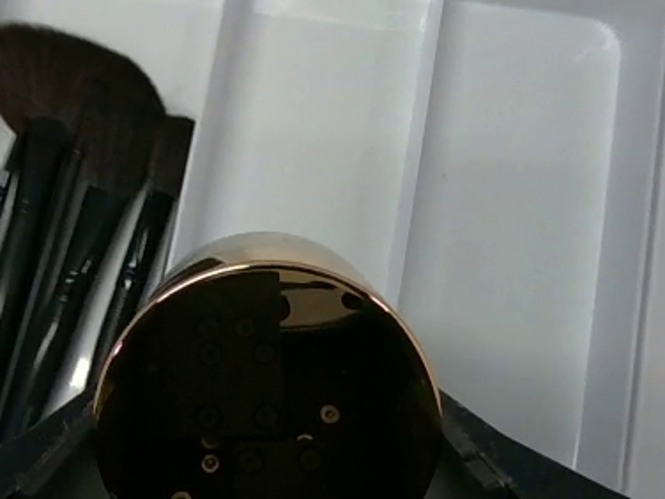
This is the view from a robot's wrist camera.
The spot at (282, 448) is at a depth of 11.7 cm.
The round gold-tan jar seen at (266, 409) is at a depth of 11.7 cm.
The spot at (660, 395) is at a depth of 26.9 cm.
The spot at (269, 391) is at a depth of 11.7 cm.
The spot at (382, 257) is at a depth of 26.8 cm.
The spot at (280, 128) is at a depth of 27.8 cm.
